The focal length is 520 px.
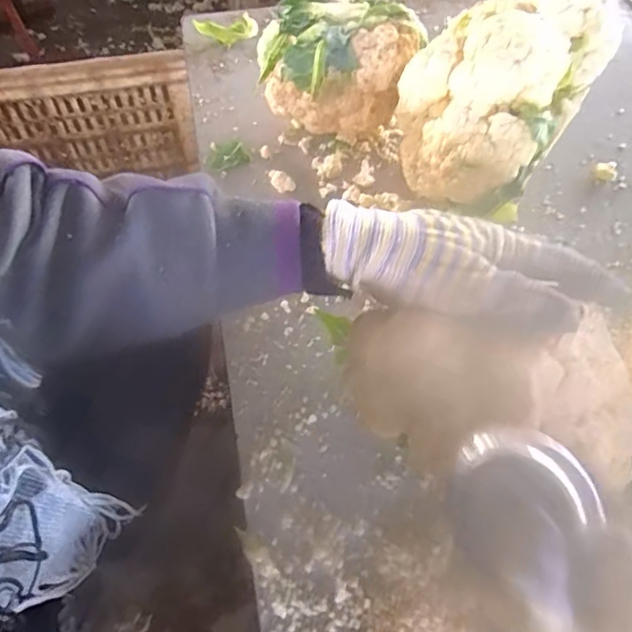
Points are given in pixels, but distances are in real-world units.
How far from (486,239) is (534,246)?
0.032 meters

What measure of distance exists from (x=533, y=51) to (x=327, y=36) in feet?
0.563

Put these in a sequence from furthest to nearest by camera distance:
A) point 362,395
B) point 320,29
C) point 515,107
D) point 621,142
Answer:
1. point 621,142
2. point 320,29
3. point 515,107
4. point 362,395

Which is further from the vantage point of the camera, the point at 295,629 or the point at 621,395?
the point at 295,629

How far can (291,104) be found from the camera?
464 mm

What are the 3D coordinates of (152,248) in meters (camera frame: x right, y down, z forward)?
(-0.090, -0.038, 0.280)

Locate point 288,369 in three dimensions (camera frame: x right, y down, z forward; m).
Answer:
(-0.022, 0.038, 0.405)

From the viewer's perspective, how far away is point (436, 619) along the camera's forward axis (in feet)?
1.075

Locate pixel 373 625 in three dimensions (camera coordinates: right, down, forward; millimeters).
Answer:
(32, 174, 327)

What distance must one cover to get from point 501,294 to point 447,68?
0.667 ft

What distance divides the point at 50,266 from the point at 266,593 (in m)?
0.229

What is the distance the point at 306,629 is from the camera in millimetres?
329

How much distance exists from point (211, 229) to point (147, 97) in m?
0.501

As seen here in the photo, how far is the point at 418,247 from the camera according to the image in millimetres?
283

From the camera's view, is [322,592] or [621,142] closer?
[322,592]

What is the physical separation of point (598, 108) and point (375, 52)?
11.55 inches

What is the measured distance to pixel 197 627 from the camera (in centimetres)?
58.2

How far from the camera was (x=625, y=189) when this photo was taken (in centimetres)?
49.9

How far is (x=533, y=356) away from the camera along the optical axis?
26.8cm

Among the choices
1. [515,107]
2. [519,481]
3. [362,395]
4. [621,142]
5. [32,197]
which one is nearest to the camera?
[519,481]

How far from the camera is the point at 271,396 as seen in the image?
39.3 centimetres

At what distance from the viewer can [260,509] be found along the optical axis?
35.7 centimetres

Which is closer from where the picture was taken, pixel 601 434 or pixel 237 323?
pixel 601 434
